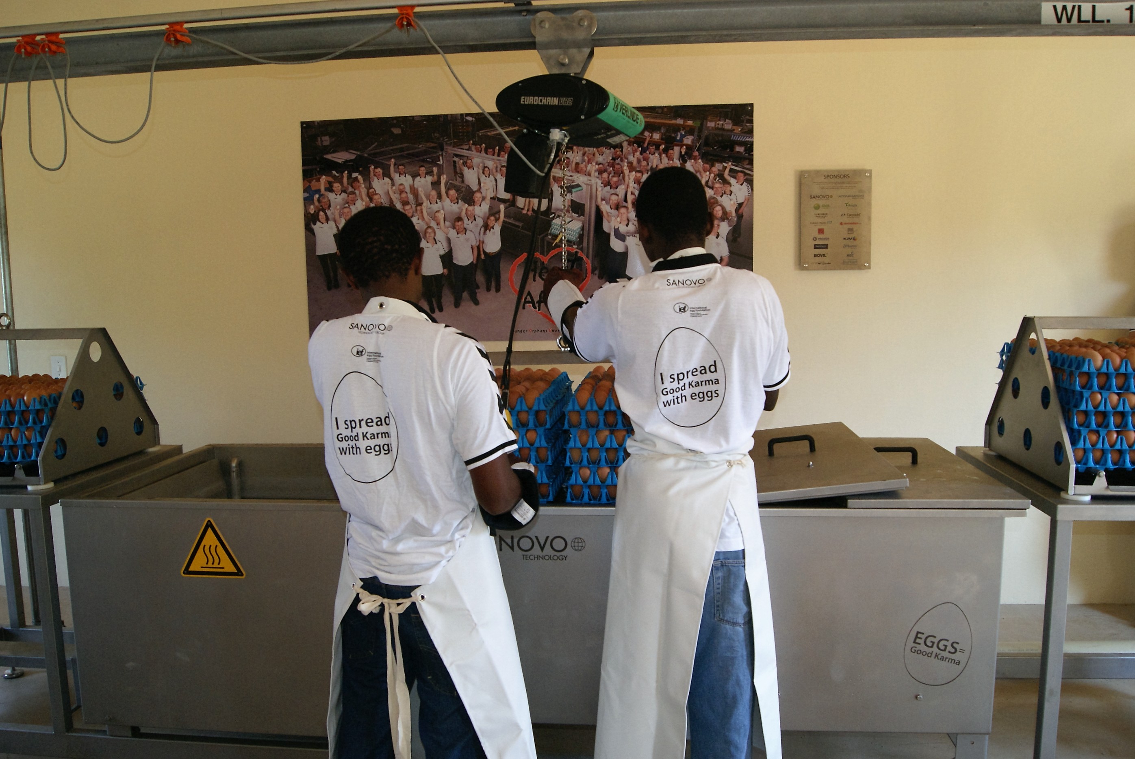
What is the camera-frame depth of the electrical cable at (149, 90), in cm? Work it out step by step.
Edges: (63, 93), (153, 93)
Physical size parallel to the image plane ≈ 26.3 cm
Size in the image = 153 - 63 = 90 px
Focal length ≈ 850 px
Distance = focal length * physical size / size in the image = 850 * 26.3 / 90 = 248.4 cm
